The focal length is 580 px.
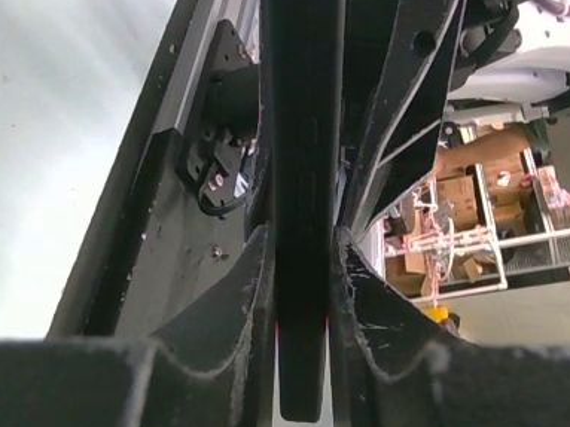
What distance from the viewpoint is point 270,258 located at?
0.380 ft

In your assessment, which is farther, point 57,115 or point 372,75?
point 57,115

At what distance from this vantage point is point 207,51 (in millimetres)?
505

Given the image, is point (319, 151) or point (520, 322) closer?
point (319, 151)

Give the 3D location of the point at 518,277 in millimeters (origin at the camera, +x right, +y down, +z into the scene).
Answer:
(1767, 481, 4364)

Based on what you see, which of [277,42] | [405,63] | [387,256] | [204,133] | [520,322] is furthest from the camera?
[520,322]

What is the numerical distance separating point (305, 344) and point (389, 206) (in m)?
0.11

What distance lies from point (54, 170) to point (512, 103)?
0.40 metres

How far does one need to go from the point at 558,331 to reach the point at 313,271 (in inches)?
191.03

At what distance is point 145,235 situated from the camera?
0.38 metres

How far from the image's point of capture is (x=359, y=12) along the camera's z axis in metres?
0.21

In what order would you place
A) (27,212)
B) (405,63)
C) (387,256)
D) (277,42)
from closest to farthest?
(277,42) < (405,63) < (27,212) < (387,256)

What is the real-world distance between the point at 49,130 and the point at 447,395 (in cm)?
32.0

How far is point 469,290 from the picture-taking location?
4182 mm

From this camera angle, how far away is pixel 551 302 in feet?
14.27

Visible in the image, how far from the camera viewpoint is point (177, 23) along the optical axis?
478mm

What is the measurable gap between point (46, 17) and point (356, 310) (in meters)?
0.31

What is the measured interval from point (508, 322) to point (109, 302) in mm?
4582

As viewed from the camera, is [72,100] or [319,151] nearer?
[319,151]

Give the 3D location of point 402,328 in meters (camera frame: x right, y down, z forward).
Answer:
(0.016, 0.016, 0.081)

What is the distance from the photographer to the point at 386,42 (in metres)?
0.20

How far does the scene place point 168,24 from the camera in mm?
462

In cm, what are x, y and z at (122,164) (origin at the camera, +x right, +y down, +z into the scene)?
(-10.4, -3.2, 37.8)
